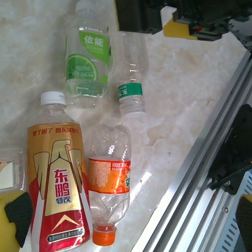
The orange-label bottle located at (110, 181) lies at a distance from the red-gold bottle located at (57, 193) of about 0.06 meters.
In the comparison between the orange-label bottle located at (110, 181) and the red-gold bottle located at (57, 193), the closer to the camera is the red-gold bottle.
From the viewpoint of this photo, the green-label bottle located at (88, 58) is 0.28 meters away.
